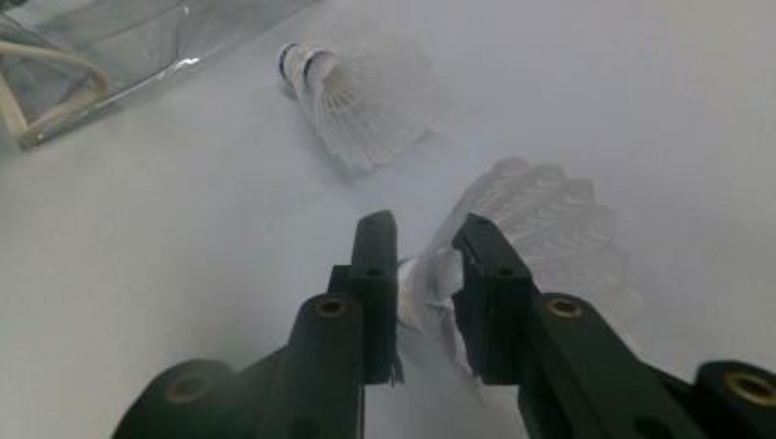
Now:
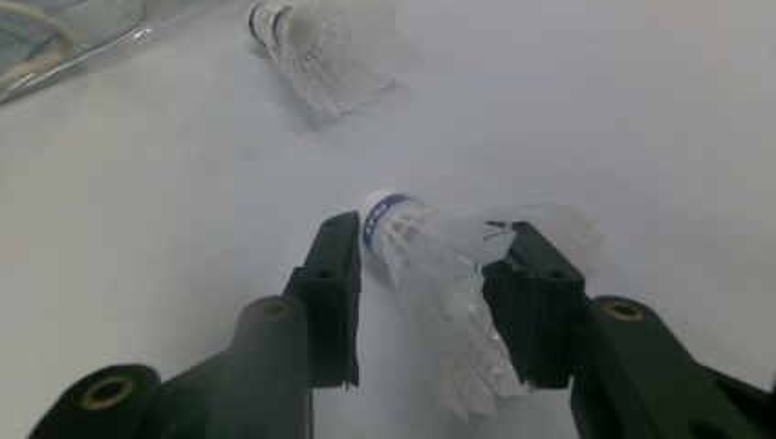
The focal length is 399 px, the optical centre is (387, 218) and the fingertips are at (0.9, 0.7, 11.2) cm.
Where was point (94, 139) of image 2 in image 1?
[126, 185]
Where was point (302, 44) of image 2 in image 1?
[333, 89]
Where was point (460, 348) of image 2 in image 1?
out of view
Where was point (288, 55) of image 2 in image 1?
[319, 105]
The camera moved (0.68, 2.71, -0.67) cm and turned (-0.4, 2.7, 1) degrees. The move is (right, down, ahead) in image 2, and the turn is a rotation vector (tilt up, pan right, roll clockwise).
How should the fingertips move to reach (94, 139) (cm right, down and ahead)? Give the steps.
Same point in image 1: (126, 185)
Lens distortion: small
Without the rotation = (126, 185) rotated by (0.4, -2.7, -1) degrees = (98, 186)
Shift in y = 186 - 139 = 47 px
Pixels from centre = 186 - 218 = -32 px
Depth = (focal length · move down - pixels from centre · move ahead) / shift = (399 · 2.71 - (-32) · (-0.67)) / 47 = (1081.29 - 21.44) / 47 = 1059.85 / 47 = 22.5 cm
Right of the camera ≈ -16.7 cm
Down from the camera ≈ -4.5 cm
From the fingertips = (right, down, depth) - fingertips = (-16.7, -4.5, 22.5) - (0.9, 0.7, 11.2) = (-17.6, -5.2, 11.3) cm
Is that point where the fingertips would close? no
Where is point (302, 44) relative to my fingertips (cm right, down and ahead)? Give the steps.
Same point in image 1: (333, 89)
Lens distortion: small
Without the rotation = (333, 89) rotated by (0.4, -2.7, -1) degrees = (311, 86)
Shift in y = 86 - 44 = 42 px
Pixels from centre = 86 - 218 = -132 px
Depth = (focal length · move down - pixels from centre · move ahead) / shift = (399 · 2.71 - (-132) · (-0.67)) / 42 = (1081.29 - 88.44) / 42 = 992.85 / 42 = 23.6 cm
Right of the camera = (x - centre x) · depth / focal length = (302 - 387) · 23.6 / 399 = -5.0 cm
Down from the camera = (y - centre y) · depth / focal length = (44 - 218) · 23.6 / 399 = -10.3 cm
From the fingertips = (right, down, depth) - fingertips = (-5.0, -10.3, 23.6) - (0.9, 0.7, 11.2) = (-5.9, -11.0, 12.4) cm
Is that point where the fingertips would close? no
